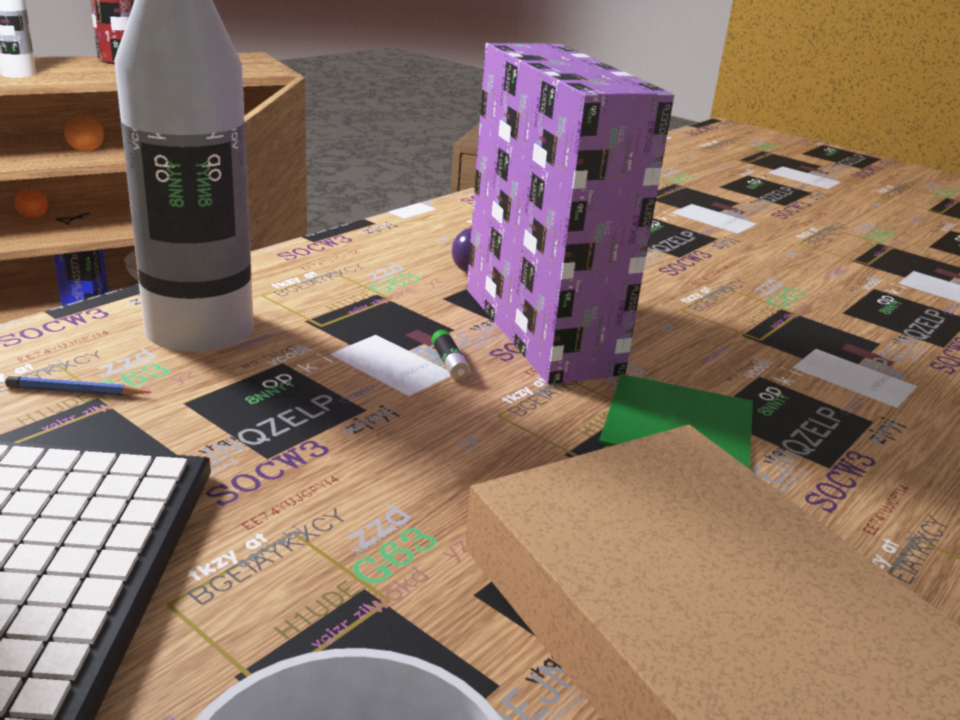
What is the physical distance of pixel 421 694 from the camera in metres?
0.259

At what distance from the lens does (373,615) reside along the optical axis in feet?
1.388

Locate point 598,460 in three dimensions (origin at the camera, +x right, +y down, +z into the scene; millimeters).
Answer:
(62, 52, 477)

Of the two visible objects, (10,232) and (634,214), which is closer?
(634,214)

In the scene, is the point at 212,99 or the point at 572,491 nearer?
the point at 572,491

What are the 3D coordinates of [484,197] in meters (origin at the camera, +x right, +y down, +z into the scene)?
(0.003, -0.124, 0.696)

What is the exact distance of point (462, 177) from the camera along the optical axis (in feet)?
6.891

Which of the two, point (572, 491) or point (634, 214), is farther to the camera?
point (634, 214)

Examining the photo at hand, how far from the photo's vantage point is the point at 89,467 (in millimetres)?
477

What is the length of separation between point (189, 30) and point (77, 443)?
251mm

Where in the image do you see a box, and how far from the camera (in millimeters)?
(564, 205), 572 millimeters

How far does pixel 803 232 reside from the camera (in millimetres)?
949

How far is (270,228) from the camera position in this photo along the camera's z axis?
68.40 inches

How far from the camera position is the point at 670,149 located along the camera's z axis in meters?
1.202

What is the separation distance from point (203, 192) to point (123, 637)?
297 mm

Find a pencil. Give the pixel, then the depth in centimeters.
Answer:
(72, 386), 56.7 centimeters

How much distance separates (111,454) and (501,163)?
33.3 centimetres

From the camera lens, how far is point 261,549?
0.457 meters

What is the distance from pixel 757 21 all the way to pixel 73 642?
48.97 inches
